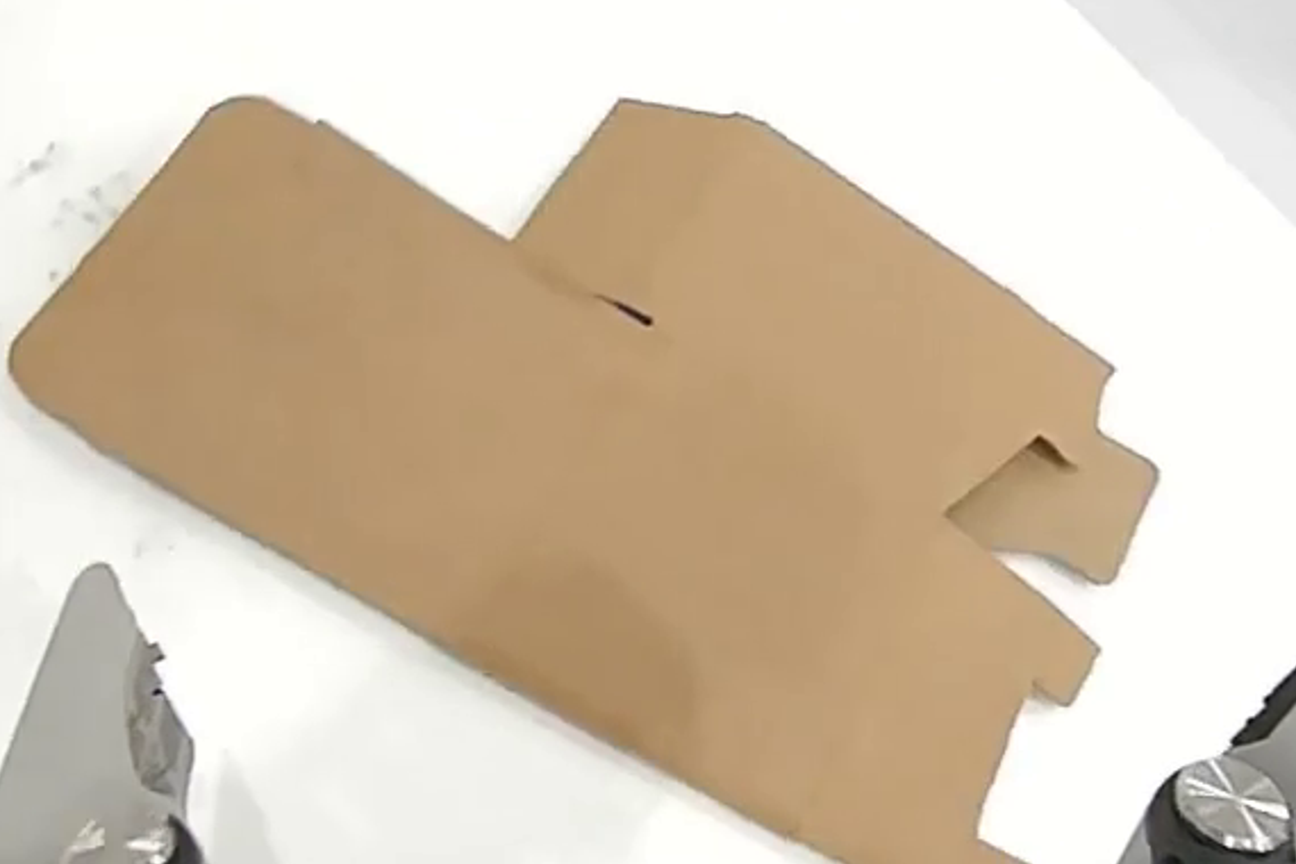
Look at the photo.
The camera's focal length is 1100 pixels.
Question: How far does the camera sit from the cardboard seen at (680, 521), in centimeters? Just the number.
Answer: 23.8

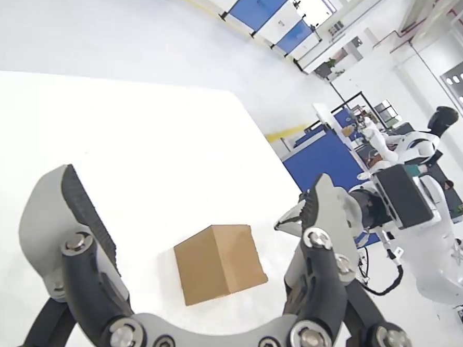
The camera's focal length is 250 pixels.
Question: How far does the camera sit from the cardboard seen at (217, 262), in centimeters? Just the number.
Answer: 29.9

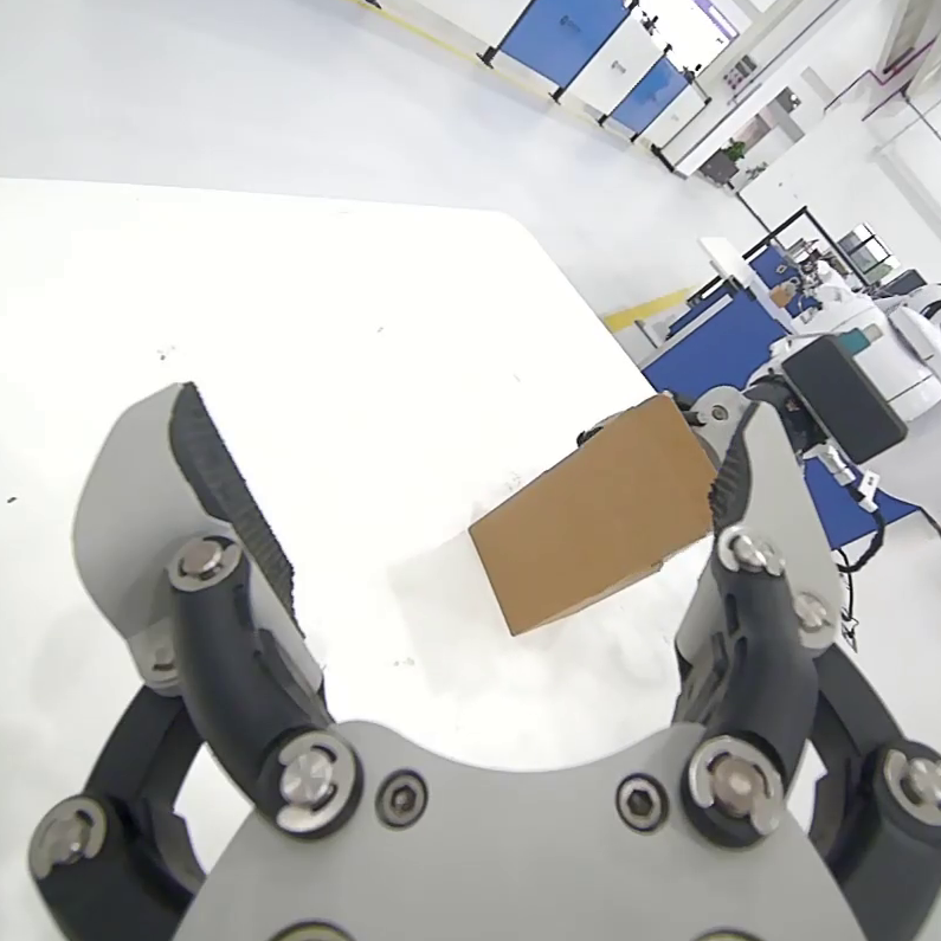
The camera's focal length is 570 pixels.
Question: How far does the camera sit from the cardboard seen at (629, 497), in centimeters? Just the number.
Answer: 33.1

